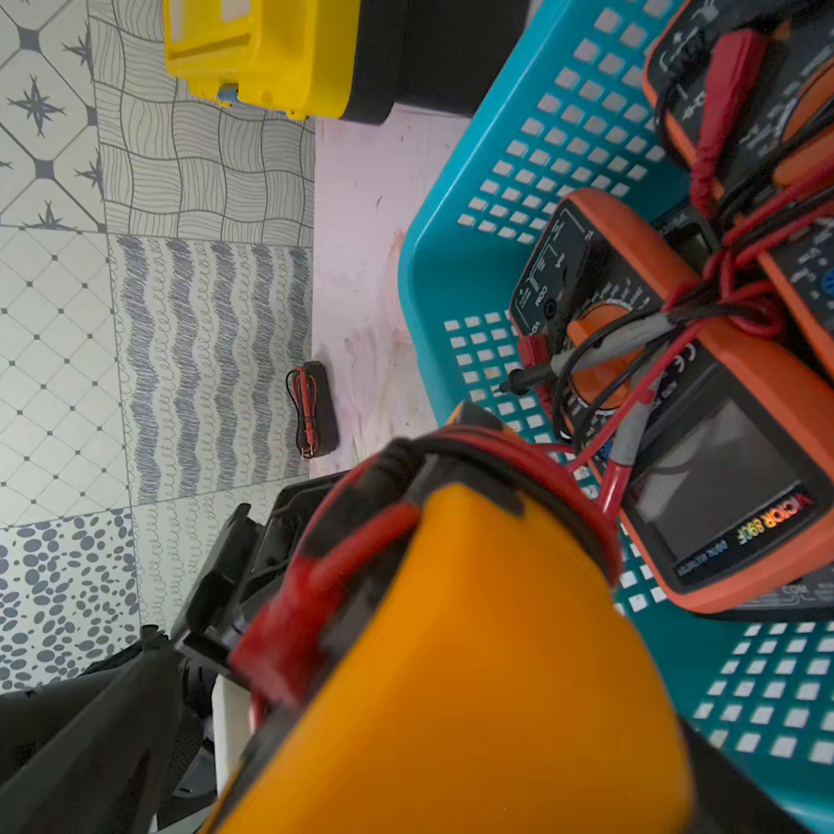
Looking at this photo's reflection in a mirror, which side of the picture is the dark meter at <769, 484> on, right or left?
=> left
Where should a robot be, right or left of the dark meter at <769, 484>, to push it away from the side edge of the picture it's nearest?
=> right
